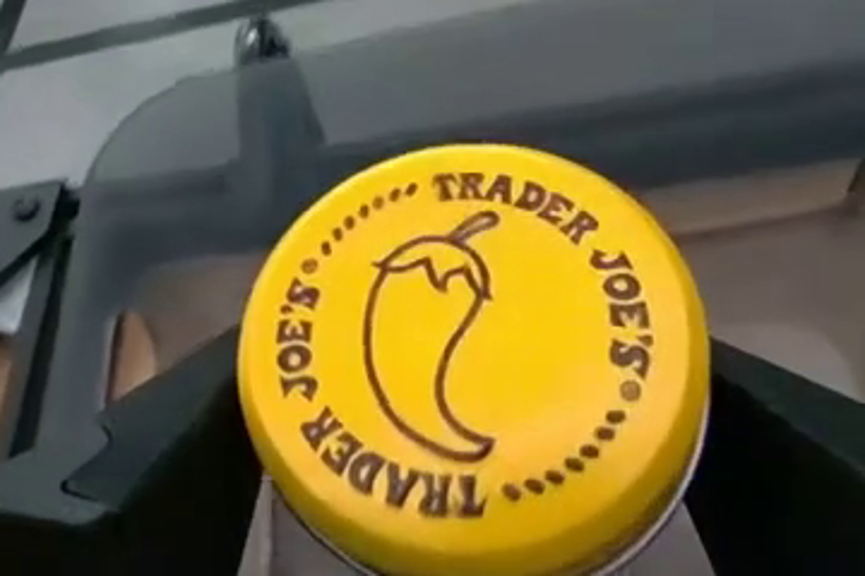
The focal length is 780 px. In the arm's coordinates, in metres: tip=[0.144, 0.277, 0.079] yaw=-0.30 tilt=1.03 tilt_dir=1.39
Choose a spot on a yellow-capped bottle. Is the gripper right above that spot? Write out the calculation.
Yellow-capped bottle: pixel (469, 366)
Where the gripper would land: (446, 364)
Gap right in the picture: about 0.006 m
Gap up in the picture: about -0.018 m
Picture right, in the arm's axes = (cos(yaw), sin(yaw)) = (cos(-0.30), sin(-0.30)) = (0.955, -0.296)
Picture up, in the arm's axes = (-sin(yaw), cos(yaw)) = (0.296, 0.955)
Move = gap right * picture right + gap up * picture up = 0.006 * (0.955, -0.296) + (-0.018) * (0.296, 0.955) = (0.000, -0.019) m
Goal = tip + move = (0.144, 0.277) + (0.000, -0.019) = (0.144, 0.258) m
Distance to move = sqrt(0.000^2 + (-0.019)^2) = 0.019 m
Lined up (within 0.02 m)? 0.019 < 0.02, so yes
